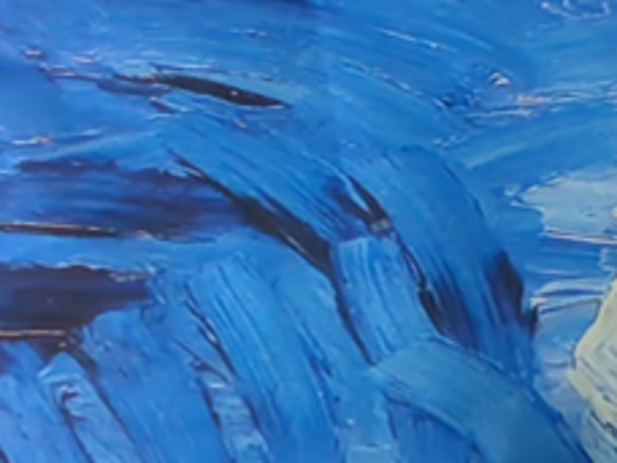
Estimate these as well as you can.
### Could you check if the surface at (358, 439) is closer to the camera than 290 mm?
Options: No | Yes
No

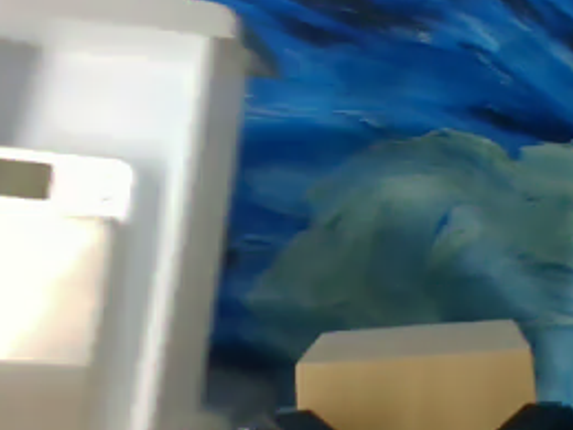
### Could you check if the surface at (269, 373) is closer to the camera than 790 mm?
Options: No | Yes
Yes

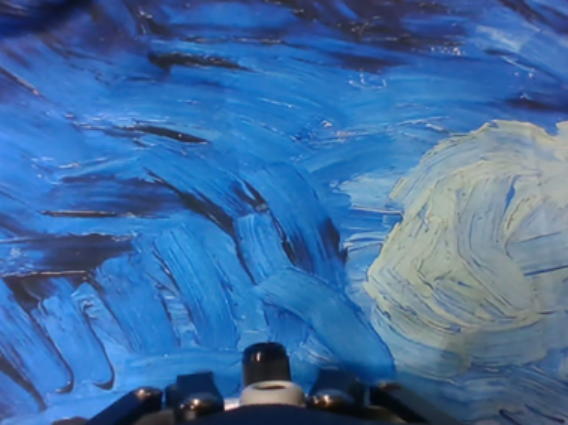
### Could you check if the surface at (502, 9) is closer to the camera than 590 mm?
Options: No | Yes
Yes

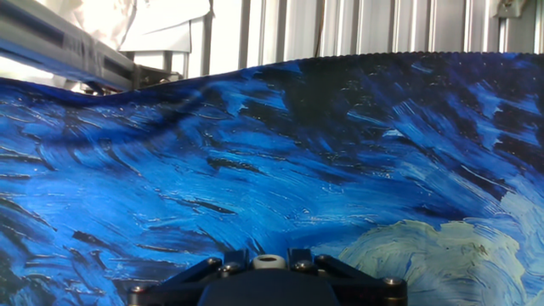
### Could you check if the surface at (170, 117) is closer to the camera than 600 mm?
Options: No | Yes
Yes

